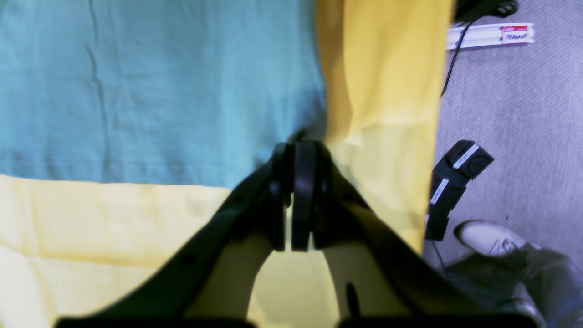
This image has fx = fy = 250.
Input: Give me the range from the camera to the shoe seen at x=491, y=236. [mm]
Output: 862 millimetres
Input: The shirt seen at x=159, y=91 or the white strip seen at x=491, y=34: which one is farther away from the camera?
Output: The white strip
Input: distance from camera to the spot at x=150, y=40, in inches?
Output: 7.3 inches
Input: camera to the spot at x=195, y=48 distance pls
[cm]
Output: 18.3 centimetres
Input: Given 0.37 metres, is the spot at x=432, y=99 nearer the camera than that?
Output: Yep
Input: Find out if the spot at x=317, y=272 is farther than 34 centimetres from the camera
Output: Nope
